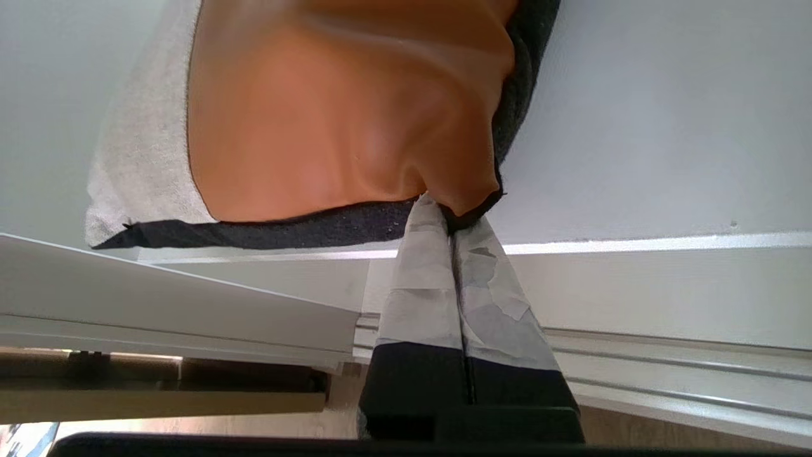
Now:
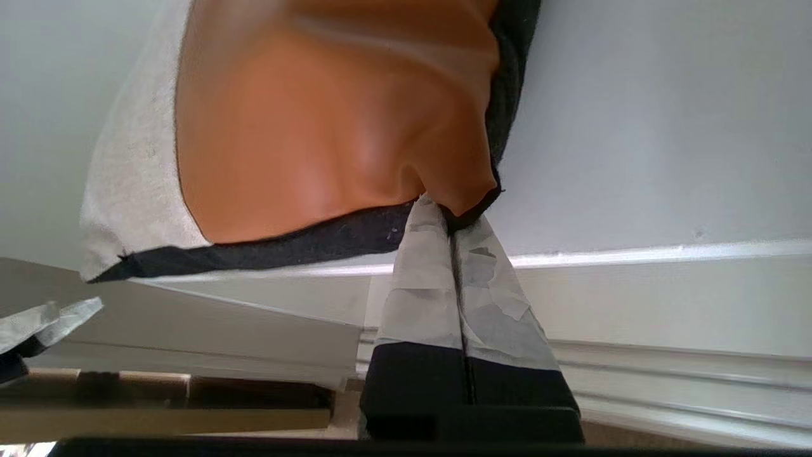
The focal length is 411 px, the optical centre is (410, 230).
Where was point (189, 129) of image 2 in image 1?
[199, 103]
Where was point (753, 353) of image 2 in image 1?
[748, 342]
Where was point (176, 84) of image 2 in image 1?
[184, 55]
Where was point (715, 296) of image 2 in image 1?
[713, 287]
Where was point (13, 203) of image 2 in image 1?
[1, 178]
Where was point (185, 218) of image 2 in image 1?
[192, 194]
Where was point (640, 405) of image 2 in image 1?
[635, 392]
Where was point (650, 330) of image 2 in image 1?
[647, 319]
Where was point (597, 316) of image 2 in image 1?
[595, 304]
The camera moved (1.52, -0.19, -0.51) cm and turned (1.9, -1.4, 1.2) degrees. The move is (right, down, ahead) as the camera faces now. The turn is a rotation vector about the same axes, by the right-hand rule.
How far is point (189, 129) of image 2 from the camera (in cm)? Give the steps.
Match in image 1: (199, 103)
Lens distortion: small
Corrected for the turn = (199, 103) rotated by (-1.9, 1.4, -1.2) degrees = (211, 123)
Shift in x = 211 - 189 = 22 px
Pixels from centre = 211 - 410 = -199 px
Depth = (focal length * move right - pixels from centre * move ahead) / shift = (411 * 1.52 - (-199) * (-0.51)) / 22 = (624.72 - 101.49) / 22 = 523.23 / 22 = 23.8 cm
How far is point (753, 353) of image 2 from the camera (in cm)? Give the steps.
Match in image 1: (748, 342)
Lens distortion: small
Corrected for the turn = (748, 342) rotated by (-1.9, 1.4, -1.2) degrees = (771, 352)
Shift in x = 771 - 753 = 18 px
Pixels from centre = 771 - 410 = 361 px
Depth = (focal length * move right - pixels from centre * move ahead) / shift = (411 * 1.52 - 361 * (-0.51)) / 18 = (624.72 - (-184.11)) / 18 = 808.83 / 18 = 44.9 cm
